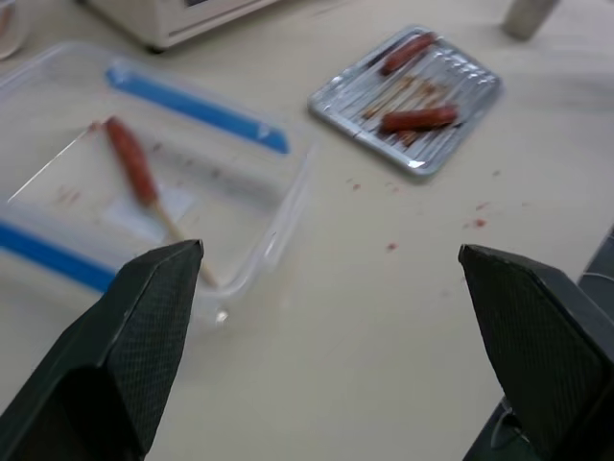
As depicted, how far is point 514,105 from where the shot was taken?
37.7 centimetres

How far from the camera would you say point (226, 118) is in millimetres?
306

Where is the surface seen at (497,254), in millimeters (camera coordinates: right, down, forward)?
(46, 5, 89)

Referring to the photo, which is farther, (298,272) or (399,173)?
(399,173)

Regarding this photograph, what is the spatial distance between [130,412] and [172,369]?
1.7 cm

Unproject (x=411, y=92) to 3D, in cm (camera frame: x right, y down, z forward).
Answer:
(10.4, -13.7, 37.0)

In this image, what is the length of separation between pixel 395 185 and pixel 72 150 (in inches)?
9.98

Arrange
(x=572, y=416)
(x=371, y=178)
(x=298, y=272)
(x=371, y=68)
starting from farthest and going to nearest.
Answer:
(x=371, y=68)
(x=371, y=178)
(x=298, y=272)
(x=572, y=416)

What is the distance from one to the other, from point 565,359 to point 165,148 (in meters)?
0.295

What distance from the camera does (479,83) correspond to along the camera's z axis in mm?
391

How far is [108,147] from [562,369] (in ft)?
1.037

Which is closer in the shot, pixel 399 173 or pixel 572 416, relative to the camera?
pixel 572 416

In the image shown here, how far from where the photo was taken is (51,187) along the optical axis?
0.881 feet

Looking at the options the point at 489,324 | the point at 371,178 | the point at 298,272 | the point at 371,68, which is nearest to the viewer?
the point at 489,324

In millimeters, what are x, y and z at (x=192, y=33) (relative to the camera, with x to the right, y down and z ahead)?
(-109, -190, 360)

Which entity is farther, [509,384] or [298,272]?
[298,272]

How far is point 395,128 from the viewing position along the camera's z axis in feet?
1.106

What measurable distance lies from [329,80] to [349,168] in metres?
0.112

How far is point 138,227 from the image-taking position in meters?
0.261

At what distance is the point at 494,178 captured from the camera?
32.2 cm

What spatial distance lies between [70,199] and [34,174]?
0.038 meters

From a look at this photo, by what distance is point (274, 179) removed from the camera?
294mm

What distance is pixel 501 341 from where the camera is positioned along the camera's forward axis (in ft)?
0.261
